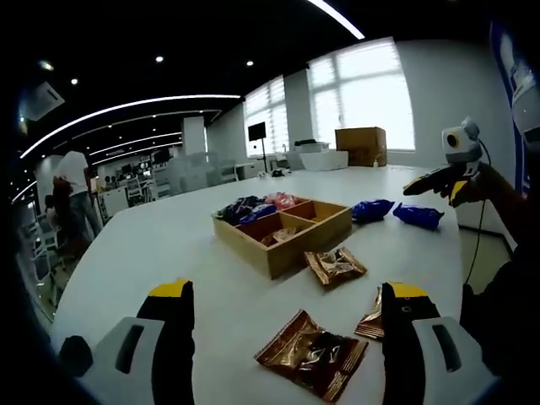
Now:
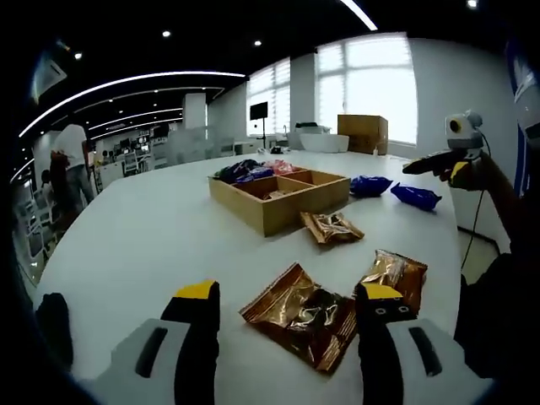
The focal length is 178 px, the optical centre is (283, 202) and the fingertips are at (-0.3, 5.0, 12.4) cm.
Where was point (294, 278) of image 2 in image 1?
[300, 324]
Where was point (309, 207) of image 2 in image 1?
[313, 244]
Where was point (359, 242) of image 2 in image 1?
[362, 277]
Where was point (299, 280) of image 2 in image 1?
[305, 325]
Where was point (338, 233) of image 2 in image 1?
[342, 272]
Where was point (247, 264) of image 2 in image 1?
[257, 310]
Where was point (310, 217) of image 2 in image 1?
[315, 256]
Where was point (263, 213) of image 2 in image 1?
[268, 260]
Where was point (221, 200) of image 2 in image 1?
[226, 240]
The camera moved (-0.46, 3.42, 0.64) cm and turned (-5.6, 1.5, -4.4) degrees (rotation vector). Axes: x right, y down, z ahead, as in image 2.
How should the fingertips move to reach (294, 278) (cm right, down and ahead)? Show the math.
Match in image 1: (300, 324)
Lens distortion: too large to triangulate
Depth by eye ≈ 13.2 cm
Right of the camera ≈ 0.8 cm
Down from the camera ≈ 6.0 cm
Offset = (right, down, depth) - fingertips = (0.8, 6.0, 13.2) - (-0.3, 5.0, 12.4) = (1.1, 1.0, 0.8) cm
Would closing now pinch that exact spot? maybe
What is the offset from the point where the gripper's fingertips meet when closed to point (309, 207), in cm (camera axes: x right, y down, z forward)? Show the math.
Match in image 1: (313, 244)
Lens distortion: too large to triangulate
Depth by eye ≈ 26.1 cm
Right of the camera = (x - centre x) × depth / focal length = (309 - 283) × 26.1 / 178 = 3.8 cm
Down from the camera = (y - centre y) × depth / focal length = (207 - 202) × 26.1 / 178 = 0.7 cm
Offset = (right, down, depth) - fingertips = (3.8, 0.7, 26.1) - (-0.3, 5.0, 12.4) = (4.1, -4.3, 13.7) cm
Would closing now pinch that exact spot? no
